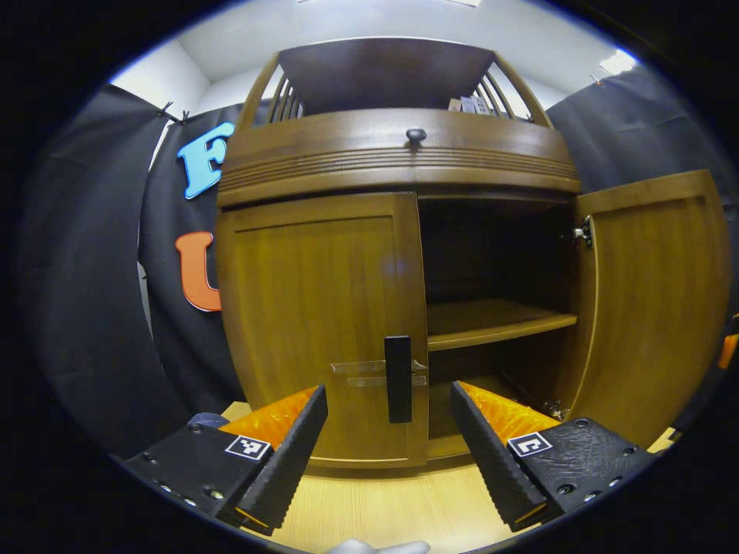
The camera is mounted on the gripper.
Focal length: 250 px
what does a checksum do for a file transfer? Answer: It lets the receiver check whether the data got corrupted along the way.
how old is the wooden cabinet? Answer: Can't tell from a photo.
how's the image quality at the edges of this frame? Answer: The fisheye lens bends straight lines and the corners fall off to black.
Would you say the surface at x=427, y=256 is behind the wooden shoe cabinet at pixel x=395, y=161, depth-wise, from the camera's view? Answer: yes
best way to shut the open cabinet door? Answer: Push its free edge gently inward.
0.22 meters: is the surface at x=354, y=185 farther than that from the camera? Answer: yes
